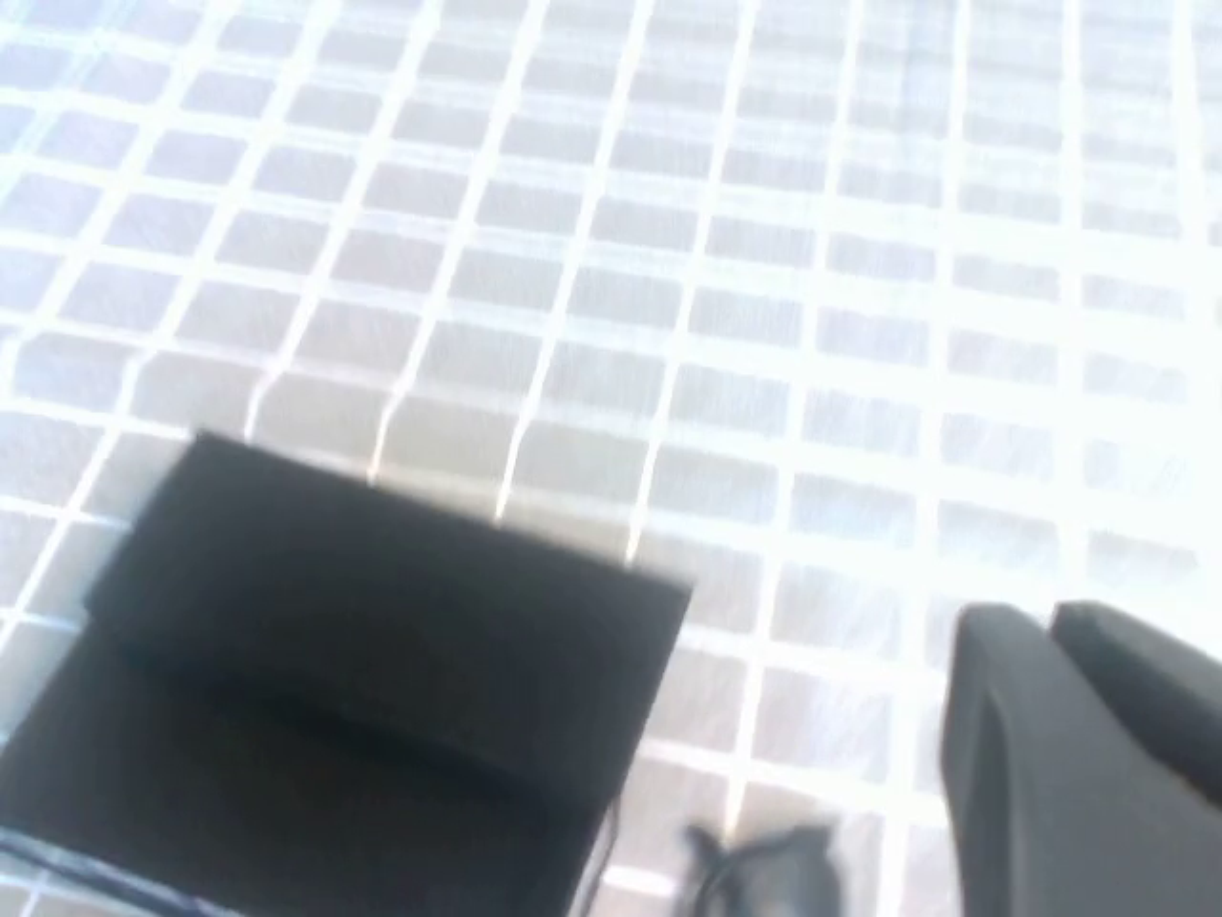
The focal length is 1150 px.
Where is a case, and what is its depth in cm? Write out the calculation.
Position in the image: (365, 669)
Edges: (74, 643), (617, 813)
Apparent size = √((617 − 74)² + (813 − 643)²) = 569 px
Physical size ≈ 16.7 cm
Distance from the camera = focal length × physical size / apparent size = 1150 × 16.7 / 569 = 33.8 cm
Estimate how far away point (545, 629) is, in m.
0.344
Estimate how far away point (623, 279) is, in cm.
47.4
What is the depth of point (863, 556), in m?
0.405
